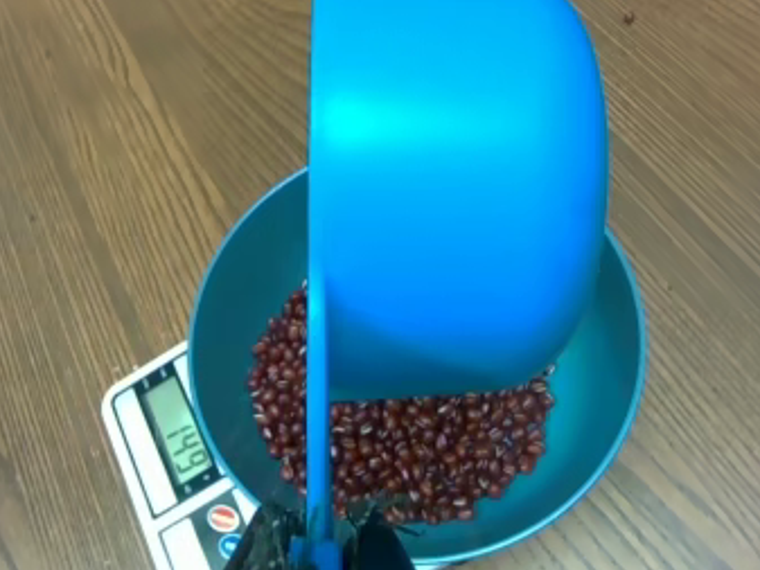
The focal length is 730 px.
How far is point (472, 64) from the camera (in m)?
0.099
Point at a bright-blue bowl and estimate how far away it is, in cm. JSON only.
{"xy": [260, 266], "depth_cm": 31.9}
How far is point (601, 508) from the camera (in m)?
0.327
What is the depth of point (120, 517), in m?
0.359
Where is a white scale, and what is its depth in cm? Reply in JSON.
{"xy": [195, 510], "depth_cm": 33.8}
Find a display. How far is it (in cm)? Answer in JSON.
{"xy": [170, 406], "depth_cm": 36.2}
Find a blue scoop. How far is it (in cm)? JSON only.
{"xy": [461, 122], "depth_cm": 9.7}
